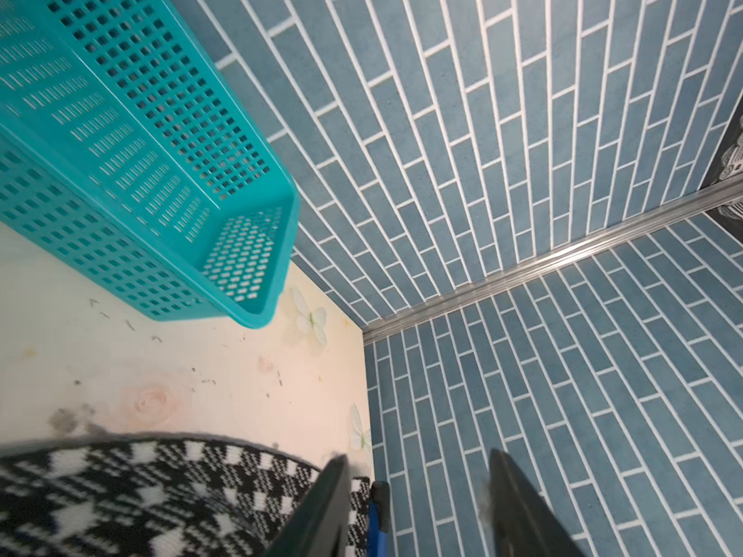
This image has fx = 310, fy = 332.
Would tapping the scarf at <107, 486> from the left move it closer to the middle of the image?
=> yes
If the scarf at <107, 486> were slid straight up to the top edge of the photo, would it still be in the right half?
=> no
